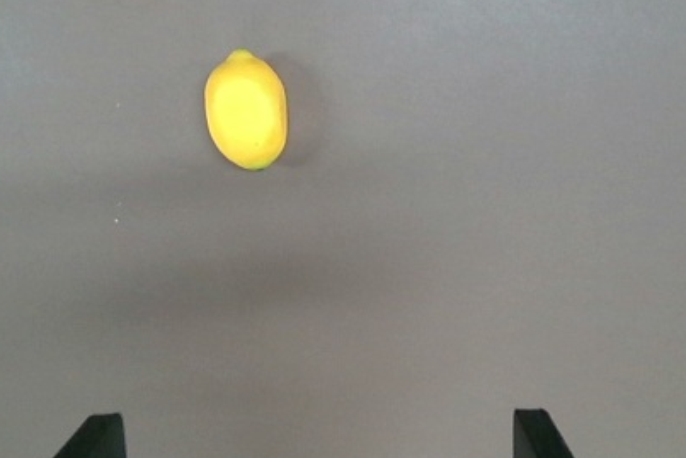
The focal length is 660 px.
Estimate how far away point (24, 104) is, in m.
0.54
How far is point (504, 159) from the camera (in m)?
0.54
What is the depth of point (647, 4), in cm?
51.0
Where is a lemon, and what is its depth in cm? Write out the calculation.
Pixel: (244, 91)
Edges: (245, 50), (245, 167)
Size in the image = 167 - 50 = 117 px
True size ~ 8.8 cm
Depth = focal length * true size / size in the image = 660 * 8.8 / 117 = 49.6 cm
